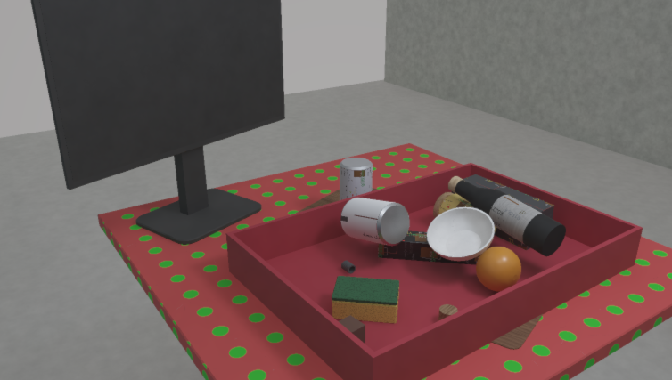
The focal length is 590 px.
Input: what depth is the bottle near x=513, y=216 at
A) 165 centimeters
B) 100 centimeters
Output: B) 100 centimeters
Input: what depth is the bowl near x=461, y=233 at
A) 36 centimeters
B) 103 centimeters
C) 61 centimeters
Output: B) 103 centimeters
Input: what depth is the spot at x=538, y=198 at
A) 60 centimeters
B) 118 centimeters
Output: B) 118 centimeters
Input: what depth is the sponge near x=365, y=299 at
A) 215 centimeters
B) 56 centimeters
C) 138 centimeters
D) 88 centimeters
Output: D) 88 centimeters
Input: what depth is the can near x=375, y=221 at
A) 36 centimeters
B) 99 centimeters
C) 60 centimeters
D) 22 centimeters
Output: B) 99 centimeters
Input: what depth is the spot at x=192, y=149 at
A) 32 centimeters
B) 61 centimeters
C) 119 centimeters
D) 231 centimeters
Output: C) 119 centimeters
